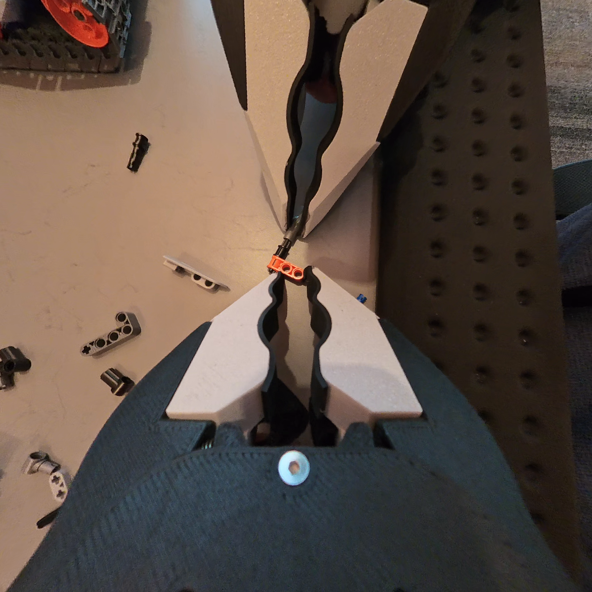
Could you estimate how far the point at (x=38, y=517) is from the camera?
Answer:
13.6cm
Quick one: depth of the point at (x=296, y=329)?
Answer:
15.2cm
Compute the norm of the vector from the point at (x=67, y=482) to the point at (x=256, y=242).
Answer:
17.1cm
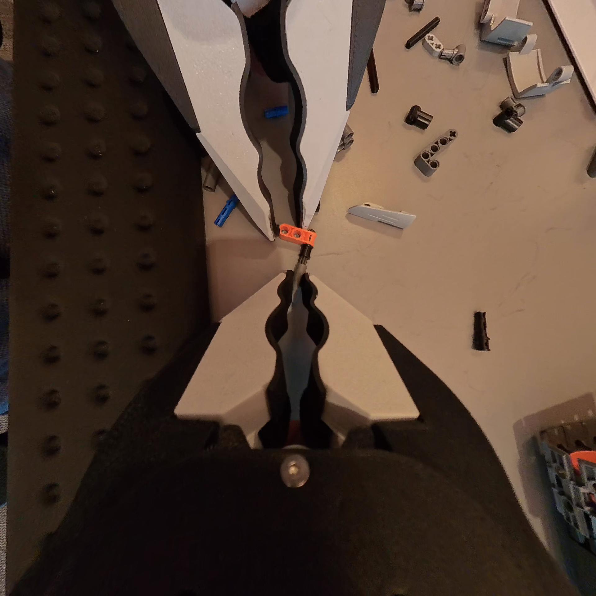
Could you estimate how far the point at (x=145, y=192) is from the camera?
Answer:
13.7cm
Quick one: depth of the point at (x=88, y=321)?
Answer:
12.7cm
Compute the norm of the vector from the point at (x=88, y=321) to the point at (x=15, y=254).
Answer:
5.2cm
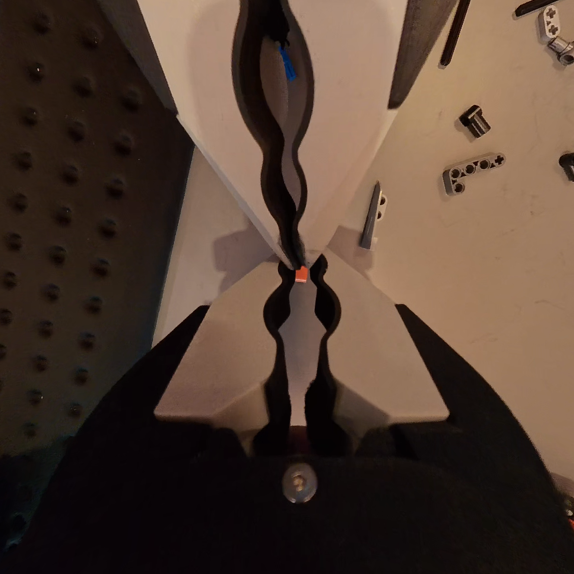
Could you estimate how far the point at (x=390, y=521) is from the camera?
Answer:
4.6cm
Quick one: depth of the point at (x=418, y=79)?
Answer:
15.8cm
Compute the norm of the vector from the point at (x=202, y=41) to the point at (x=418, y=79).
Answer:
14.0cm
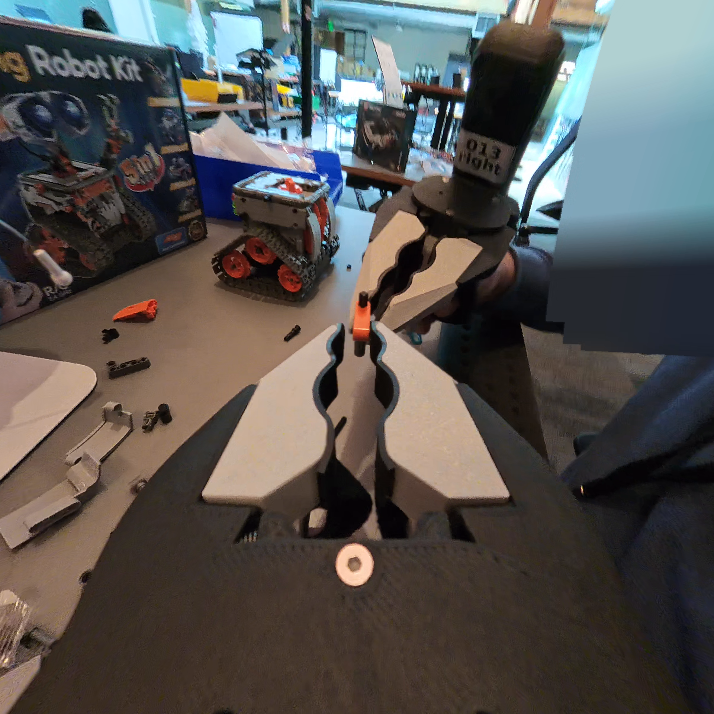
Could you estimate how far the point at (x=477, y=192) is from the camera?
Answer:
22.2cm
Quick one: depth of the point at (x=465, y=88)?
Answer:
209.1cm
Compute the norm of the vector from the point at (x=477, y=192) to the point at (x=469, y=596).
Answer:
24.7cm
